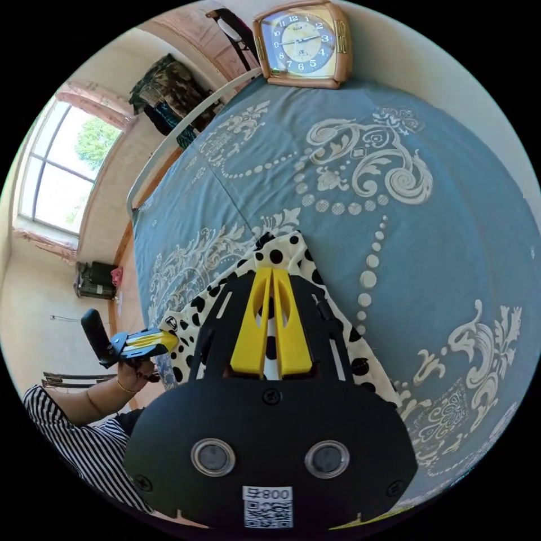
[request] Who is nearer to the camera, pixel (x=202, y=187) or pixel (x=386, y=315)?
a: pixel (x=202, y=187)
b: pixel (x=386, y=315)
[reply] b
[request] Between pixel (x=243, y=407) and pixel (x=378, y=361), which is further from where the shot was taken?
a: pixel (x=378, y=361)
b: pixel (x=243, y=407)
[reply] a
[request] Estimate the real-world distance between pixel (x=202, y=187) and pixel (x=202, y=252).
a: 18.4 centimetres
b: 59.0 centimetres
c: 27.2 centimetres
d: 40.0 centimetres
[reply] a
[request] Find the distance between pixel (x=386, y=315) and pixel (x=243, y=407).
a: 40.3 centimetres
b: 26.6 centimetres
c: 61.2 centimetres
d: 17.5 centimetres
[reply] d
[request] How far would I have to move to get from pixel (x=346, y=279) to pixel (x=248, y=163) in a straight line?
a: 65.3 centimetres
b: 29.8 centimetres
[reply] b
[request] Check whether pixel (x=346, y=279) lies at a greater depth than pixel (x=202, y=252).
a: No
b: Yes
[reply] a
